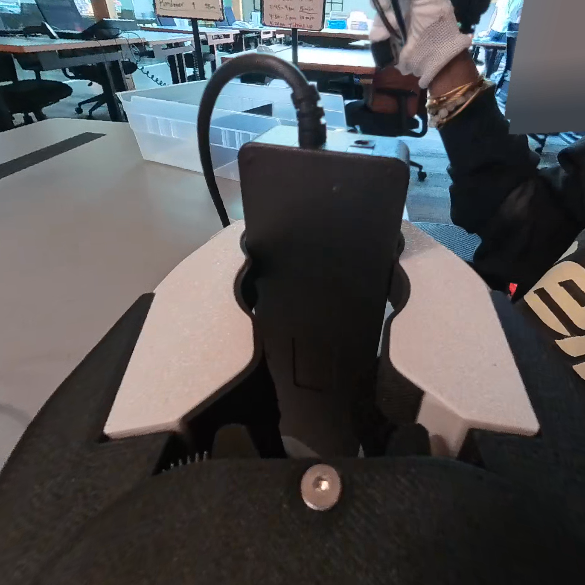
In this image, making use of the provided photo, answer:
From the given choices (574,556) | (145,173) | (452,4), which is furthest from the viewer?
(145,173)

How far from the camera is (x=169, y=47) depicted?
3.169 m

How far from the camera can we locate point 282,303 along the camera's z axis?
11.6 centimetres

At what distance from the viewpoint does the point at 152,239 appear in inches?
14.98

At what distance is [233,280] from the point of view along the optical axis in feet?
0.317

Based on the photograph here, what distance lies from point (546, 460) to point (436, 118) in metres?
0.397

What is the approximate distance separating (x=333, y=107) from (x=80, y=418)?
0.639m

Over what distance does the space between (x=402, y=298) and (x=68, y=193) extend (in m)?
0.513

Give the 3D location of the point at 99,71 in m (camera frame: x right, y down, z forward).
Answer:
(-1.622, -1.882, 2.850)

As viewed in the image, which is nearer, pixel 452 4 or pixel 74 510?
pixel 74 510

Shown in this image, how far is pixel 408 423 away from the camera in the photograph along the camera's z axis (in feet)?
0.240

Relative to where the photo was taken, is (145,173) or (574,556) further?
(145,173)

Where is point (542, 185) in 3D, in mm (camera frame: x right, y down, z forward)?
(266, -114, 330)

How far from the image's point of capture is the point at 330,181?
0.285ft

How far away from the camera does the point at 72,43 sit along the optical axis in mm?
1999

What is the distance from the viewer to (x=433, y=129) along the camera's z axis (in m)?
3.382

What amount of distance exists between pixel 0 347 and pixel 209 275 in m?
0.251

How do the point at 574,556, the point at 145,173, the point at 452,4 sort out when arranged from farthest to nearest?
the point at 145,173 → the point at 452,4 → the point at 574,556

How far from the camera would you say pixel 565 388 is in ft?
0.212

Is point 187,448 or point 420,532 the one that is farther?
point 187,448

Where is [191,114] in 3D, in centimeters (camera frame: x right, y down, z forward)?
(-13.7, -24.7, 45.9)

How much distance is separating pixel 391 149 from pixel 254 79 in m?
1.955

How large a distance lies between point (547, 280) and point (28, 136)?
2.811 feet
